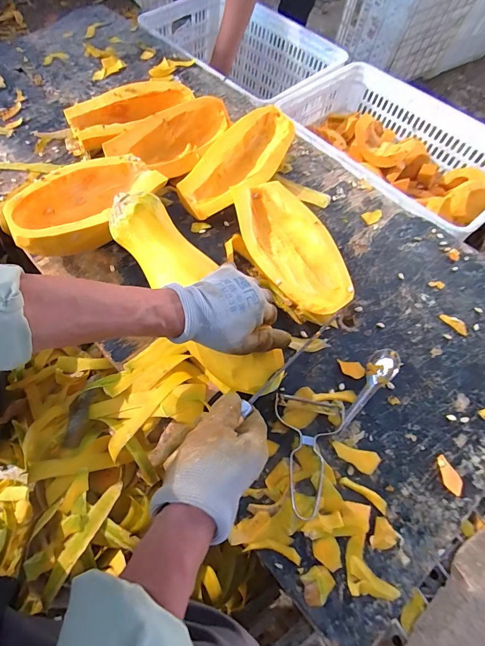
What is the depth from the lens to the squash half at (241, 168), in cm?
66.3
